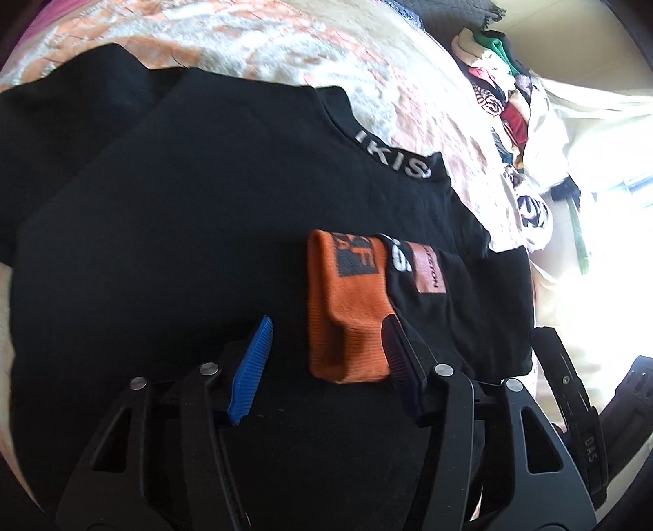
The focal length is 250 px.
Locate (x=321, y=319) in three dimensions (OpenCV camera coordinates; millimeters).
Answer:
(-2, 29, 122)

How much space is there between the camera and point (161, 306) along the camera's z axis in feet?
0.29

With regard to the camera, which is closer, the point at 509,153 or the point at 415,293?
the point at 415,293

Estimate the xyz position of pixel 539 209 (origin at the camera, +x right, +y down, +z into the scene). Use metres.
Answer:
(1.246, -0.295, 1.049)

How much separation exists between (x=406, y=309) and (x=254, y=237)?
4.30 inches

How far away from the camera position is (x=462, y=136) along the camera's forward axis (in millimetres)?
407

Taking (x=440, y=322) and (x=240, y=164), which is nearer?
(x=240, y=164)

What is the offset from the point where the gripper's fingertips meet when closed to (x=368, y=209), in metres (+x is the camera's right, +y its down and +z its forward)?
(0.030, -0.070, 0.041)

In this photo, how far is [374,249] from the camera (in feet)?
0.50

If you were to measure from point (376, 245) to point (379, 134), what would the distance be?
0.14 meters

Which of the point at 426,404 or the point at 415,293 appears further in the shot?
the point at 415,293

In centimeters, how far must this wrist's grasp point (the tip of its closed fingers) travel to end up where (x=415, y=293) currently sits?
7.6

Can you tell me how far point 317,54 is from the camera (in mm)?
222

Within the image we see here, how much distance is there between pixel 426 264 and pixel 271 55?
0.24 metres

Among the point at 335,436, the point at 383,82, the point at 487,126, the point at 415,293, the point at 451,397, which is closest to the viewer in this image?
the point at 451,397

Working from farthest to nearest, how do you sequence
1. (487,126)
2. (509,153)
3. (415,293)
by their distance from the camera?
(509,153)
(487,126)
(415,293)

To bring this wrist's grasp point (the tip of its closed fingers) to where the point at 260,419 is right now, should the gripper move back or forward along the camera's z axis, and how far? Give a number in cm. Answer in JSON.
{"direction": "back", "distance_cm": 3.2}

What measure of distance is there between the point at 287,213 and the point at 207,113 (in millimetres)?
80

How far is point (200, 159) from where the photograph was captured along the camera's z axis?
0.366 feet

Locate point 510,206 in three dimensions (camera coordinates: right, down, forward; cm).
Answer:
(41.9, -12.3, 45.0)

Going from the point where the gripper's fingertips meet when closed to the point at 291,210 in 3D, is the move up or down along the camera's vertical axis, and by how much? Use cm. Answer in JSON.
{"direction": "up", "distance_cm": 6.2}

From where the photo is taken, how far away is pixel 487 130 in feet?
1.99

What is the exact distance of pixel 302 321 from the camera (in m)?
0.12

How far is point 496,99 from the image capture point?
941 mm

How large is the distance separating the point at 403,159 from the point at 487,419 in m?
0.20

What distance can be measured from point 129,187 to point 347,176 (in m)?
0.14

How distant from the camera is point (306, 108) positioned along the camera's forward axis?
16.1 cm
